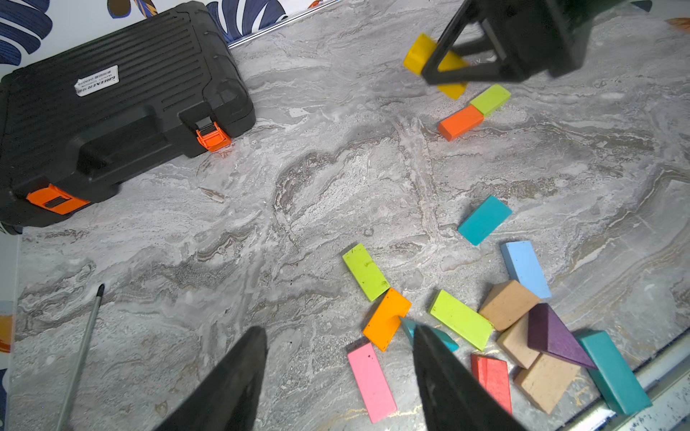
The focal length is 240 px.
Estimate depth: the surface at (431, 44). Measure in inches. 9.1 inches
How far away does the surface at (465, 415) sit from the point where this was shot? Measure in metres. 0.060 metres
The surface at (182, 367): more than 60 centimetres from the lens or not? No
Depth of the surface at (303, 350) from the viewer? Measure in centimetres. 27.9 centimetres
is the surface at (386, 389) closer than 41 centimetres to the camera Yes
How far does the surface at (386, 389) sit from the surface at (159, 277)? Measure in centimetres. 31.6 centimetres
